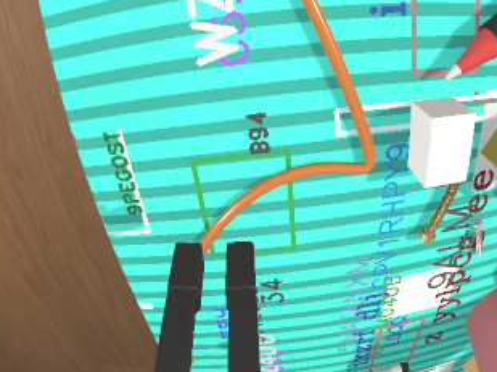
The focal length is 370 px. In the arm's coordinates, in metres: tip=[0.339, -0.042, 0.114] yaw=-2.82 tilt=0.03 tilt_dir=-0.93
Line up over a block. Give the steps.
Block: at (439, 140)
Going straight down, the gripper lands at: (221, 179)
Error right in the picture ≈ 0.090 m
Error up in the picture ≈ 0.027 m
Picture right, in the arm's axes = (cos(yaw), sin(yaw)) = (cos(-2.82), sin(-2.82)) = (-0.949, -0.316)
Picture up, in the arm's axes = (-sin(yaw), cos(yaw)) = (0.316, -0.949)
Move = error right · picture right + error up · picture up = 0.090 · (-0.949, -0.316) + 0.027 · (0.316, -0.949) = (-0.077, -0.054) m
Target = tip + move = (0.339, -0.042) + (-0.077, -0.054) = (0.262, -0.096) m
Distance to move = √((-0.077)² + (-0.054)²) = 0.094 m
Lined up already (within 0.02 m)? 0.094 ≥ 0.02, so no
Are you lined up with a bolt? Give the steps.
Bolt: at (439, 213)
Going straight down, the gripper lands at: (221, 179)
Error right in the picture ≈ 0.111 m
Error up in the picture ≈ -0.021 m
Picture right, in the arm's axes = (cos(yaw), sin(yaw)) = (cos(-2.82), sin(-2.82)) = (-0.949, -0.316)
Picture up, in the arm's axes = (-sin(yaw), cos(yaw)) = (0.316, -0.949)
Move = error right · picture right + error up · picture up = 0.111 · (-0.949, -0.316) + (-0.021) · (0.316, -0.949) = (-0.112, -0.015) m
Target = tip + move = (0.339, -0.042) + (-0.112, -0.015) = (0.227, -0.057) m
Distance to move = √((-0.112)² + (-0.015)²) = 0.113 m
Lined up (within 0.02 m)? 0.113 ≥ 0.02, so no
